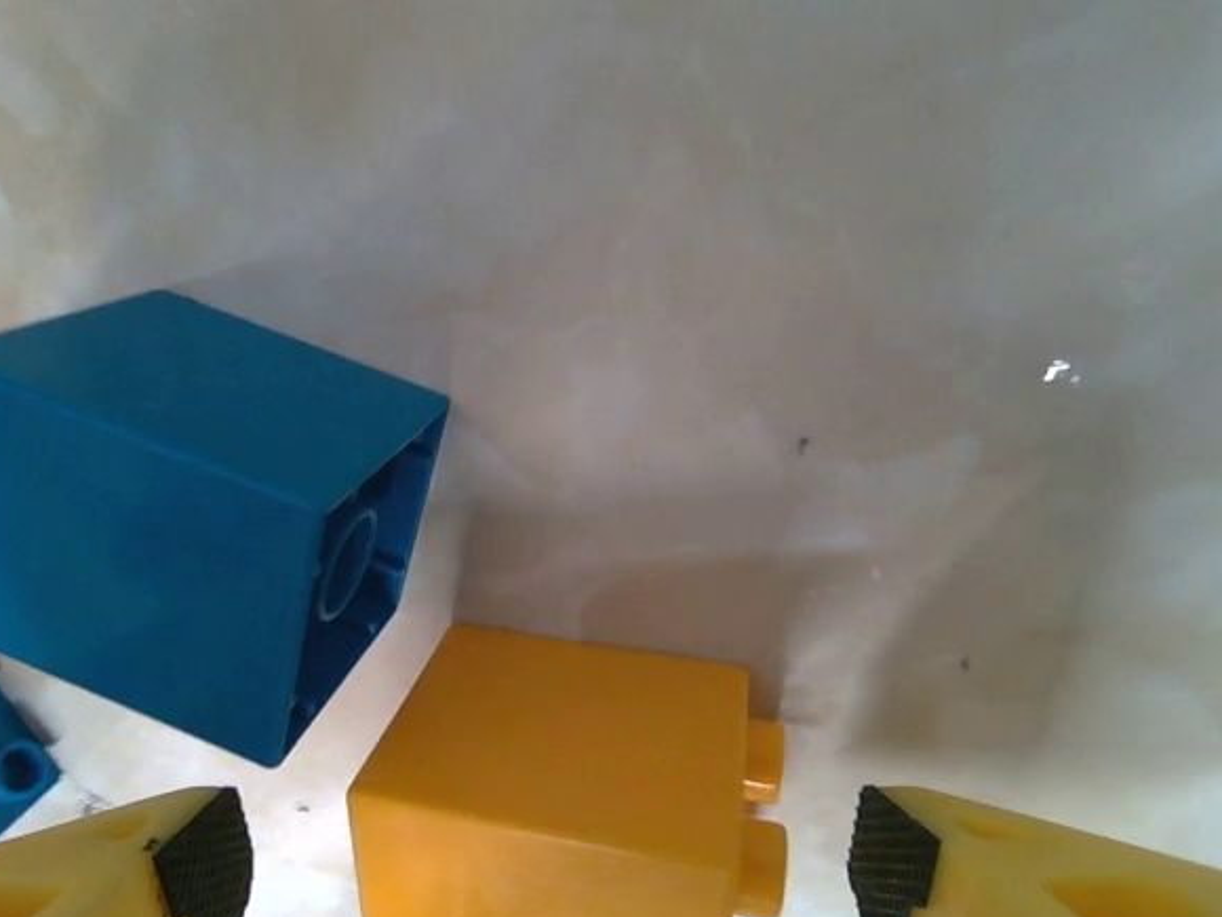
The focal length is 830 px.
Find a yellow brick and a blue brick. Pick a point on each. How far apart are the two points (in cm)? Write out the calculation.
Yellow brick: at (559, 833), depth ≈ 7.7 cm
Blue brick: at (169, 549), depth ≈ 7.2 cm
Difference across the image ≈ 4.3 cm
Depth difference = 7.7 - 7.2 = 0.5 cm
Straight-line distance = √(difference across the image² + depth difference²) = √(4.3² + 0.5²) = 4.3 cm
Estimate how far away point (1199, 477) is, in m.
0.079
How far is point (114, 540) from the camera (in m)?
0.073
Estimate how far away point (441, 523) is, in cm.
10.2
